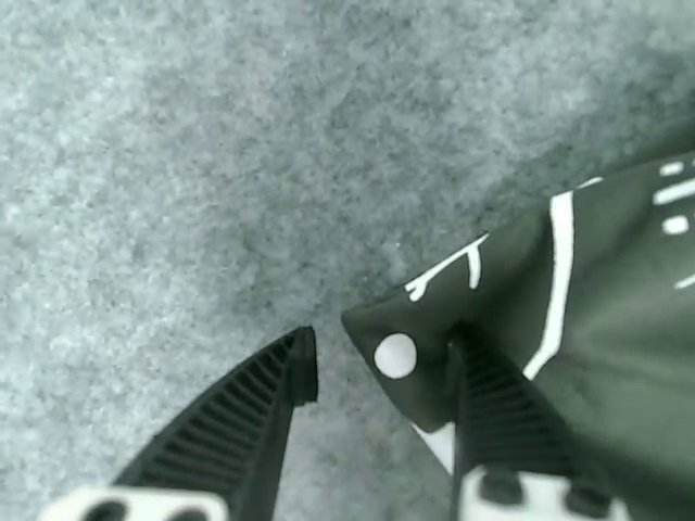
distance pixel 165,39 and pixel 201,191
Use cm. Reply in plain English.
Best guess: 3.7 centimetres.

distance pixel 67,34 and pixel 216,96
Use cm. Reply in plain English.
Best guess: 4.0 centimetres.

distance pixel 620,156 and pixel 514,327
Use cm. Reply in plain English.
Best guess: 4.9 centimetres.

